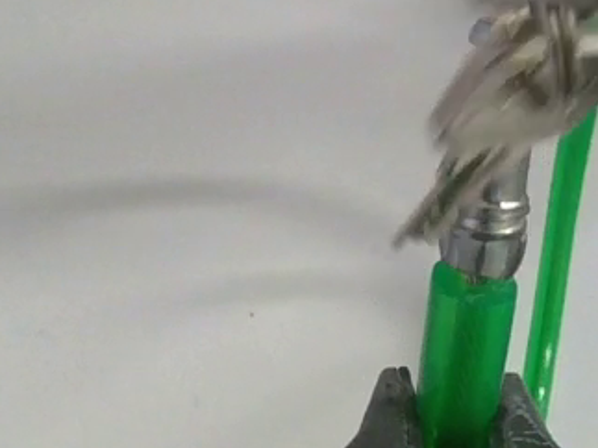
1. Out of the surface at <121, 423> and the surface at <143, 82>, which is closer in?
The surface at <121, 423>
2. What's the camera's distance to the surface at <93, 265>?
14.9 in
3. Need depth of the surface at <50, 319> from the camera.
14.6 in
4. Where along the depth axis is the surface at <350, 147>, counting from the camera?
15.4 in
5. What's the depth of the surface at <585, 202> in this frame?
14.4 in
